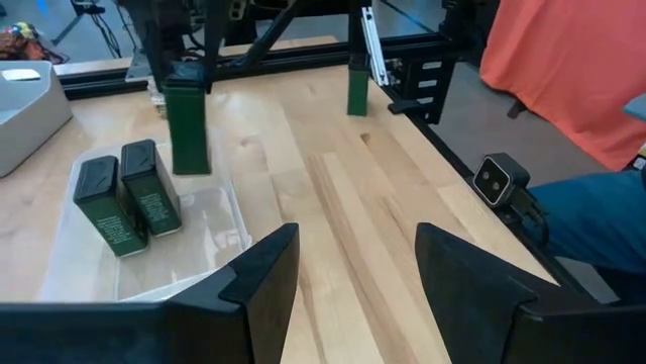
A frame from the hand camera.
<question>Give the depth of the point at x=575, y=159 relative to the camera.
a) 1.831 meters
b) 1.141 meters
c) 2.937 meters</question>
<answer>a</answer>
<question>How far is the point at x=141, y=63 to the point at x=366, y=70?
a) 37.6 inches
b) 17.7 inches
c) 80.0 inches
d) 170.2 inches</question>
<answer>b</answer>
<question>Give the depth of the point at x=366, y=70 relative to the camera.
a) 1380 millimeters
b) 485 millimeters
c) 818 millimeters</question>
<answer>b</answer>
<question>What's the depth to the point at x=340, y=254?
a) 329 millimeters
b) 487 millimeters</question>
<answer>a</answer>
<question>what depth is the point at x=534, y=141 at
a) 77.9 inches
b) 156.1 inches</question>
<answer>a</answer>
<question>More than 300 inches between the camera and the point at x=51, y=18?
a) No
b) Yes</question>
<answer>a</answer>
